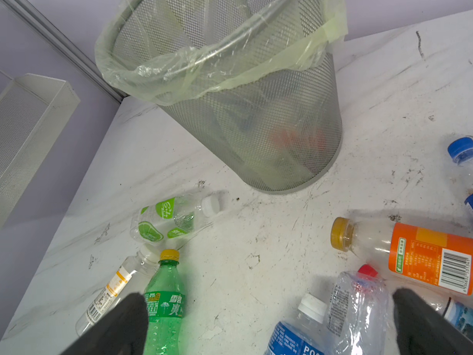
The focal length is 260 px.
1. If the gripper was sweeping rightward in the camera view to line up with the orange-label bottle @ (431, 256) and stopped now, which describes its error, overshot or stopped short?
stopped short
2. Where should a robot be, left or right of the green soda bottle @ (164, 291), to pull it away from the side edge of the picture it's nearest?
right
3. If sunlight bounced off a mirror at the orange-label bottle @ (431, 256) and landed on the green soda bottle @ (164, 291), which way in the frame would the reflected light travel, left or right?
left
